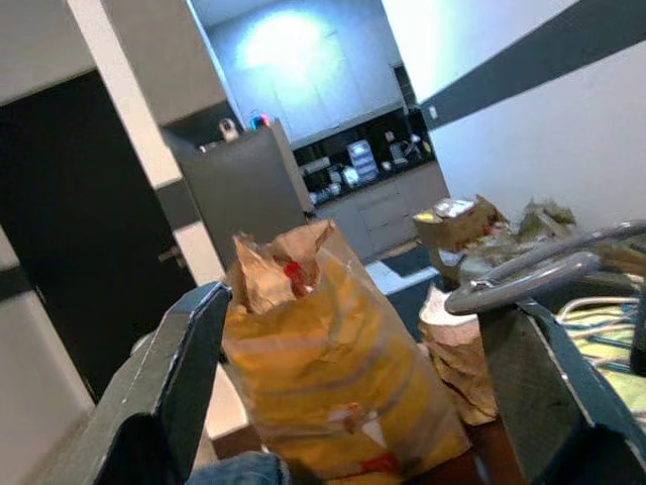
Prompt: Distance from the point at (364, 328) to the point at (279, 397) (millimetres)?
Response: roughly 96 millimeters

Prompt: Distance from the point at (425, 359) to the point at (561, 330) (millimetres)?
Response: roughly 352 millimeters

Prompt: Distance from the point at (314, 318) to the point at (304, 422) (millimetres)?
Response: roughly 107 millimeters

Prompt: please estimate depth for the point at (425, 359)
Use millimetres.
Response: roughly 412 millimeters

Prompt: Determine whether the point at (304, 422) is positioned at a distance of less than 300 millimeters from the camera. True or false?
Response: false

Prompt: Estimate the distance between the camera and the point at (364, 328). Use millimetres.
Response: roughly 353 millimeters

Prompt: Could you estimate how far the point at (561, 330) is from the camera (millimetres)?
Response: roughly 78 millimeters

